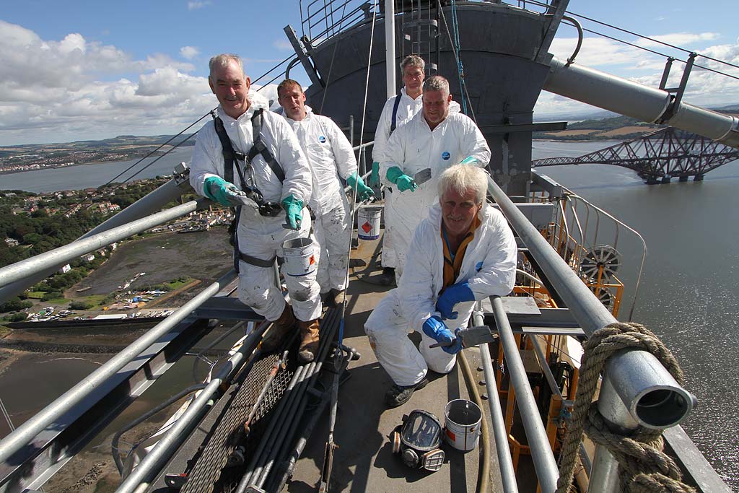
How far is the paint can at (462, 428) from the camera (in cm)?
219.5
